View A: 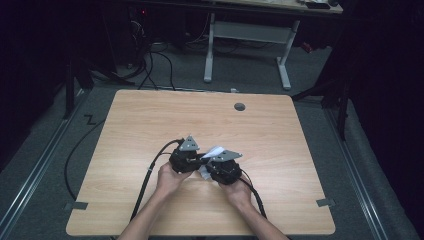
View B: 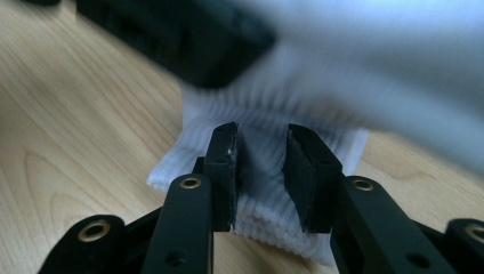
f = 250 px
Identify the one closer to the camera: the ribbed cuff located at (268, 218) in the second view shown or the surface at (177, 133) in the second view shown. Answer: ribbed cuff located at (268, 218) in the second view shown
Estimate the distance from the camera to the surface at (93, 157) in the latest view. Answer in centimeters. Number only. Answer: 12.5
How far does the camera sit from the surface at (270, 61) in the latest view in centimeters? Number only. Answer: 6.9
